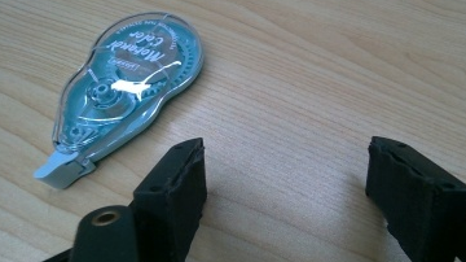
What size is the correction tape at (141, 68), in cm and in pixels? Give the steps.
Physical span ≈ 8.2 cm
Edge pixels: (54, 150), (183, 21)
Span in the image = sqrt((183 - 54)^2 + (150 - 21)^2) = 182 px
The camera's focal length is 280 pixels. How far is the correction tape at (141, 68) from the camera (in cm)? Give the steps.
Depth = focal length * physical span / span in the image = 280 * 8.2 / 182 = 12.6 cm
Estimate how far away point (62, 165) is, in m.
0.101
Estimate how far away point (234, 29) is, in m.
0.158
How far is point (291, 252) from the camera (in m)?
0.098
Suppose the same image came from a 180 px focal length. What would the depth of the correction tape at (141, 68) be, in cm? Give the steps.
Depth = focal length * physical span / span in the image = 180 * 8.2 / 182 = 8.1 cm
